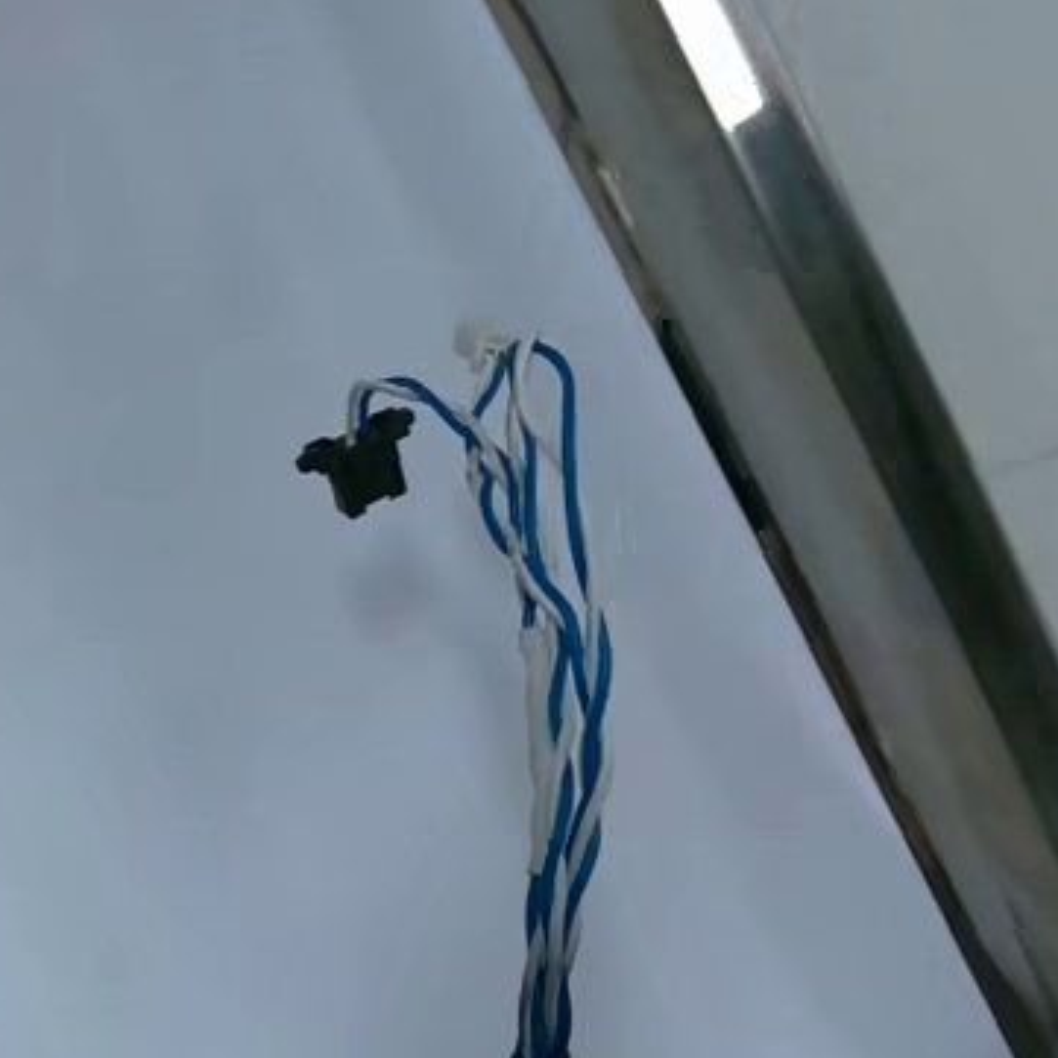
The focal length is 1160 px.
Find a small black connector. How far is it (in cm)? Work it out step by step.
Location: (353, 458)
Opposite edges: (352, 436), (382, 500)
Apparent size = sqrt((382 - 352)^2 + (500 - 436)^2) = 71 px
Actual size ≈ 1.0 cm
Distance = focal length * actual size / apparent size = 1160 * 1.0 / 71 = 16.3 cm
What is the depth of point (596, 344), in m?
0.175
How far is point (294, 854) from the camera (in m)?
0.178
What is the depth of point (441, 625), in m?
0.177
